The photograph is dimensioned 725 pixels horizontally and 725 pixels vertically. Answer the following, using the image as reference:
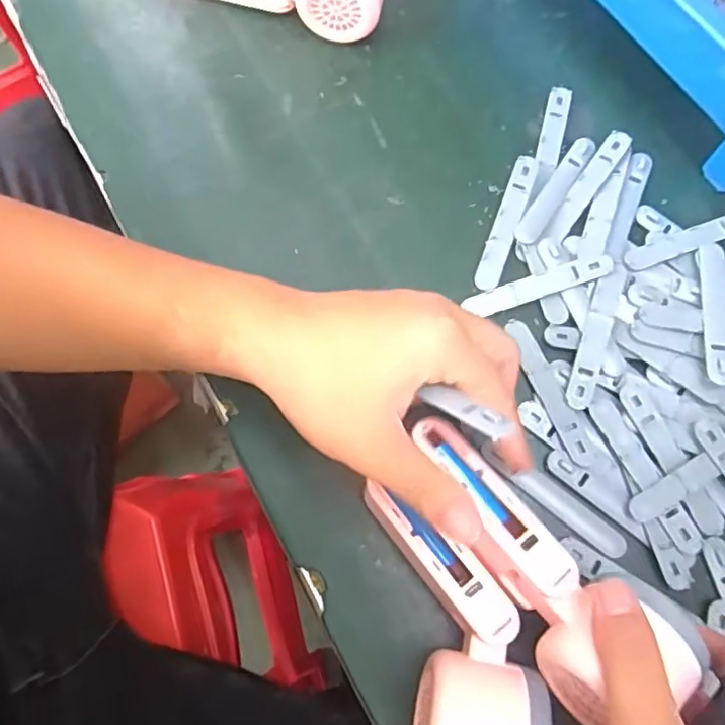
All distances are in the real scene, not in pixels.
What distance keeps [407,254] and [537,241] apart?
0.270ft

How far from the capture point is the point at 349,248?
15.67 inches

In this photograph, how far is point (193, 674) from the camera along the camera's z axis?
0.452m

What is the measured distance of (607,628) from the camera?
0.256 meters

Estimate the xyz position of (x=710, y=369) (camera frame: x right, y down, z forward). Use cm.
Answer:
(19.9, 0.4, 35.2)

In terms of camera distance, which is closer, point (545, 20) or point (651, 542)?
point (651, 542)

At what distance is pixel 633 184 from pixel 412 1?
0.699 feet

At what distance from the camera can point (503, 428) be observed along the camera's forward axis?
0.261 m

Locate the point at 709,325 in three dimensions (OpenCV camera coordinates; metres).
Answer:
(0.204, -0.022, 0.363)

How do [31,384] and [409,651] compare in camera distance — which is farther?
[31,384]

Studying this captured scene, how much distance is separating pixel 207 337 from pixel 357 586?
0.530 feet

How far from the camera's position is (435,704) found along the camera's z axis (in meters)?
0.287

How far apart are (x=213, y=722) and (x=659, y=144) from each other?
0.489m

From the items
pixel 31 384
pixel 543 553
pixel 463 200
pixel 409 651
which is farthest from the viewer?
pixel 31 384

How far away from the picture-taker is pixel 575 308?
0.377m

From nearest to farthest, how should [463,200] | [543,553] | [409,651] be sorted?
[543,553] < [409,651] < [463,200]

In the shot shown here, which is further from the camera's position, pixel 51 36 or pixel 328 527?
pixel 51 36

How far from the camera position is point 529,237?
39.3 centimetres

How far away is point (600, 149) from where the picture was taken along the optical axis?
0.410 m

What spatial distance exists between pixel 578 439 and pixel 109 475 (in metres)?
0.364

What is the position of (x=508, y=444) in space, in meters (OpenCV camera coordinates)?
(0.075, 0.042, 0.315)

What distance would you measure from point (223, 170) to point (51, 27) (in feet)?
0.605

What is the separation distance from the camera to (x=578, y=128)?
1.379 ft
